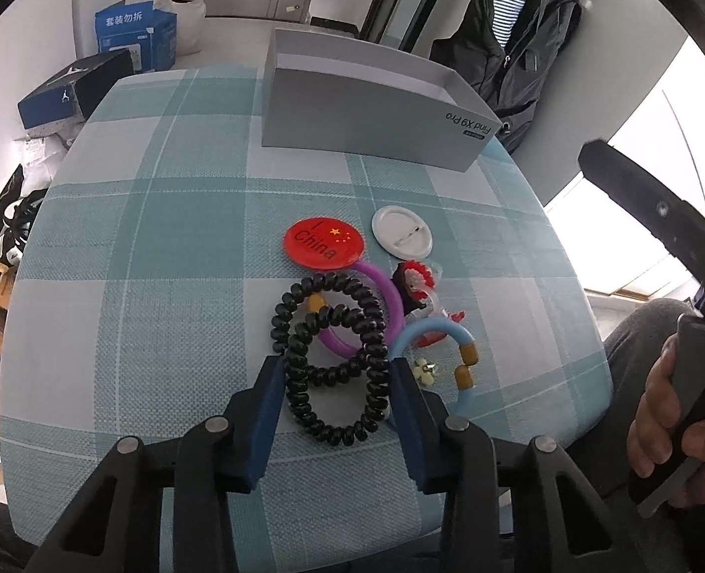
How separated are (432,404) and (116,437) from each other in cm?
12.9

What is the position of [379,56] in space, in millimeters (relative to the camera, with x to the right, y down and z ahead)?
(28, -212, 224)

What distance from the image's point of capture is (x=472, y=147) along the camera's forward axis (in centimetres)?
22.9

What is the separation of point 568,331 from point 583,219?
417mm

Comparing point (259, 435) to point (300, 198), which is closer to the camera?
point (259, 435)

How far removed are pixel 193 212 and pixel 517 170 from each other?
13.20 inches

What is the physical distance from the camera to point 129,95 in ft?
0.597

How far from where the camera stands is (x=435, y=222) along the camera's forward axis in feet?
0.692

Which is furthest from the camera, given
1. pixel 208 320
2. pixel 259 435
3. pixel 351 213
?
pixel 351 213

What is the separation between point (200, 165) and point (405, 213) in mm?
140

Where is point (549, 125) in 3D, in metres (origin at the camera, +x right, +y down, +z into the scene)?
(0.352, -0.282, 0.402)

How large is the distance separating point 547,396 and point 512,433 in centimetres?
4.6

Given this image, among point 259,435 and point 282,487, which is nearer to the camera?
point 259,435

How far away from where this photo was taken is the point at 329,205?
0.186 meters

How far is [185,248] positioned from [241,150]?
86 millimetres

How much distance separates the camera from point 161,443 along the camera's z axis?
0.065m

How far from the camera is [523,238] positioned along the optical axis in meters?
0.243

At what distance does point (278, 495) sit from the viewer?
0.105 metres

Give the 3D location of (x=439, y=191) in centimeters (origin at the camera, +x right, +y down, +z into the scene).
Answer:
(7.0, -7.6, 23.1)

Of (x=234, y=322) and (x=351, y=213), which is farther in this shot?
(x=351, y=213)

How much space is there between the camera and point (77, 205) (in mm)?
126

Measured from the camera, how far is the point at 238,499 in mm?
98

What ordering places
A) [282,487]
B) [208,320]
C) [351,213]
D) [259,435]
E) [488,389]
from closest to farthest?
1. [259,435]
2. [282,487]
3. [208,320]
4. [488,389]
5. [351,213]
